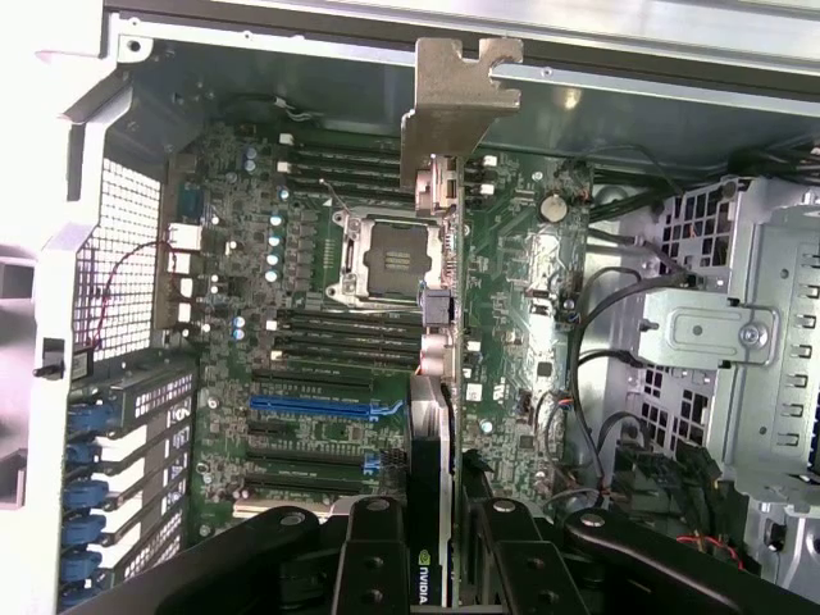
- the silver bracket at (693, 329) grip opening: 48 mm.
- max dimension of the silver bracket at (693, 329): 86 mm.
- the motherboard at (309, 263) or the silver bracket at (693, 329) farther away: The motherboard.
